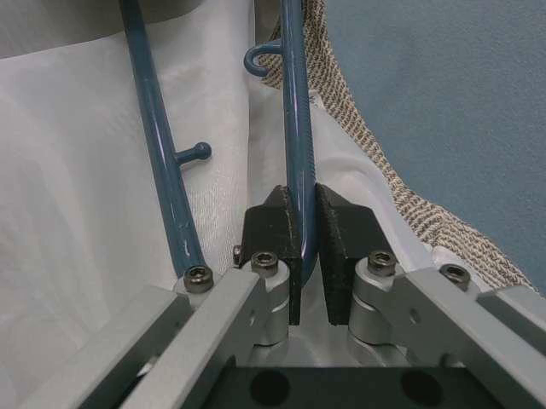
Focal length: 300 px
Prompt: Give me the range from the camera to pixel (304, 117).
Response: 17.8 centimetres

